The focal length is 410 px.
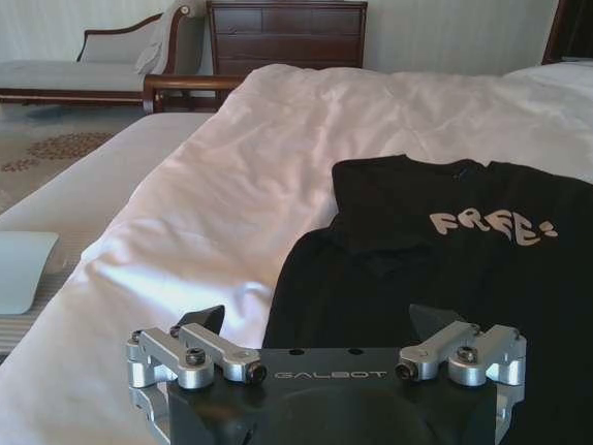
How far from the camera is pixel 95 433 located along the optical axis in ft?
0.875

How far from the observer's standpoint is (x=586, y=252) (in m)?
0.466

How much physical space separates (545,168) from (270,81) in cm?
95.5

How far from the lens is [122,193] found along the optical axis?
1.015 meters

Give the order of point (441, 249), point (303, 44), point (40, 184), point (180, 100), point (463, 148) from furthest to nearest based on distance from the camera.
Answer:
1. point (180, 100)
2. point (303, 44)
3. point (40, 184)
4. point (463, 148)
5. point (441, 249)

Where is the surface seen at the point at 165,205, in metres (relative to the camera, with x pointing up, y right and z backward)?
(0.020, -0.159, -0.495)

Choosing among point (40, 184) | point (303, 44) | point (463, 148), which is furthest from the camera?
point (303, 44)

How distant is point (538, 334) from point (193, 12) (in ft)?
9.623

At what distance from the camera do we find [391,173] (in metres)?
0.639

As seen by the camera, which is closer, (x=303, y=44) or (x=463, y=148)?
(x=463, y=148)

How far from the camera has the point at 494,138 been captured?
0.846 metres

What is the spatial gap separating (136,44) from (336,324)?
359.0 cm

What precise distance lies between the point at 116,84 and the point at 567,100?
2.836 metres

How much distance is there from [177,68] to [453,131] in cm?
253.0

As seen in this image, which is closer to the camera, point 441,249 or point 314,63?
point 441,249

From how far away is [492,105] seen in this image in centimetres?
110.6

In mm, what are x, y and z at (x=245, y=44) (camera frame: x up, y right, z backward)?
(1317, -378, -2989)

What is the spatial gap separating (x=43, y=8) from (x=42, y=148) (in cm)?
155.6

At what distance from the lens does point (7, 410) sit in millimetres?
265

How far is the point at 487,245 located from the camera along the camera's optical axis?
18.52 inches

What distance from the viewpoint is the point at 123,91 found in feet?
9.704

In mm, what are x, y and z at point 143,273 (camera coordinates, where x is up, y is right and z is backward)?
(-49, -149, -394)

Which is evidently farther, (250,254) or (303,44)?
(303,44)
